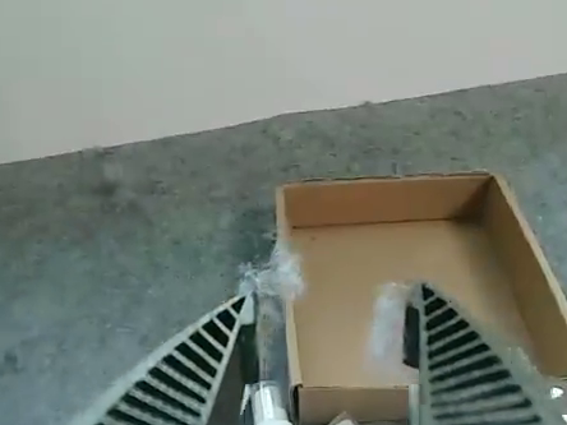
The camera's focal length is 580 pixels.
Prompt: What's the as-the-crow-flies distance from the spot at (455, 351) to the spot at (49, 225) in millimeters? Just the number.
Response: 421

Prompt: What's the as-the-crow-flies distance from the spot at (213, 393) to the spot at (512, 257) in millimeters? Just the number.
Response: 340

Prompt: What's the as-the-crow-flies distance from the spot at (410, 230) to the spot at (507, 44) in millimeters? Just the number.
Response: 273

Prompt: Is the spot at (49, 225) less than 700 millimeters out from the lens? True or false?
Response: True.

Prompt: what is distance of the spot at (213, 393) to the camera
I need it in millimeters. Just the number.
Response: 102

Prompt: quick check: the spot at (455, 351) or the spot at (507, 44) closer to cam?
Response: spot at (455, 351)

